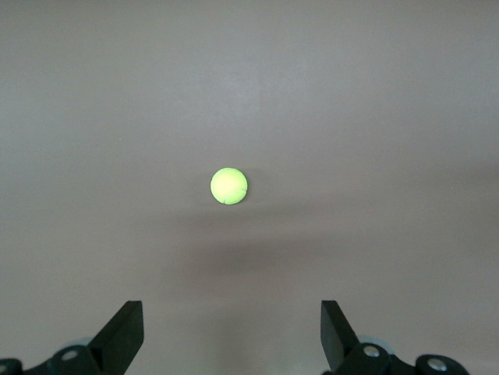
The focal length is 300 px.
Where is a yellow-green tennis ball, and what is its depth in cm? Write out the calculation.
Position in the image: (229, 183)
Edges: (210, 186), (247, 186)
Size in the image = 247 - 210 = 37 px
Physical size ≈ 6.5 cm
Distance from the camera = focal length · physical size / size in the image = 300 · 6.5 / 37 = 52.7 cm
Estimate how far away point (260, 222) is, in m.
0.60
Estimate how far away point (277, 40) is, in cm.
54.2
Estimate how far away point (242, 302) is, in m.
0.62
